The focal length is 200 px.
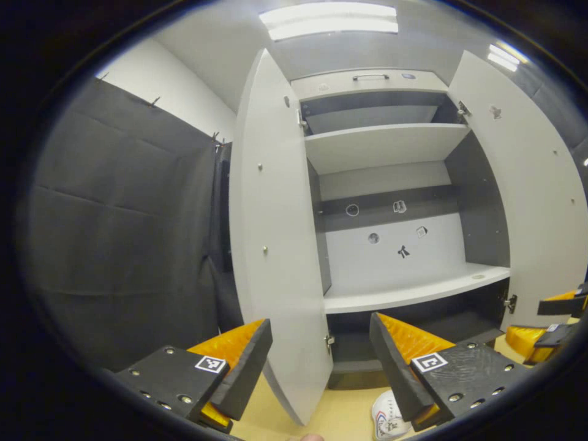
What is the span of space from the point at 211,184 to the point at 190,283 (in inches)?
20.48

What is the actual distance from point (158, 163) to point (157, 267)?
55.6 centimetres

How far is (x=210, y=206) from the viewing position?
2.697 ft

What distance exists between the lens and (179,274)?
75.8 cm

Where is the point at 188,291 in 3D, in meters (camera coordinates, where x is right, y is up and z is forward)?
(-0.492, -0.359, 0.747)

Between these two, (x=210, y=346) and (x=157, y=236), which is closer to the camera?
(x=210, y=346)

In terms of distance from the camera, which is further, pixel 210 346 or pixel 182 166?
pixel 182 166

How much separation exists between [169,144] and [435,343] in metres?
1.23

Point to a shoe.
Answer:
(388, 419)

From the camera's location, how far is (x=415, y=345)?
2.93 inches

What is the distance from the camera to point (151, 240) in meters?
0.68

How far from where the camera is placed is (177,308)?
681mm

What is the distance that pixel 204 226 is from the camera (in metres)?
0.81

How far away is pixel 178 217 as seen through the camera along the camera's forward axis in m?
0.85

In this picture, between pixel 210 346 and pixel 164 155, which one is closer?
pixel 210 346

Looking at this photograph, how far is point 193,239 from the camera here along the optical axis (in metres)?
0.80

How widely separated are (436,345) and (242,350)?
11.7cm

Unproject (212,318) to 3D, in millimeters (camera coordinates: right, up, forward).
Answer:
(-375, -485, 716)
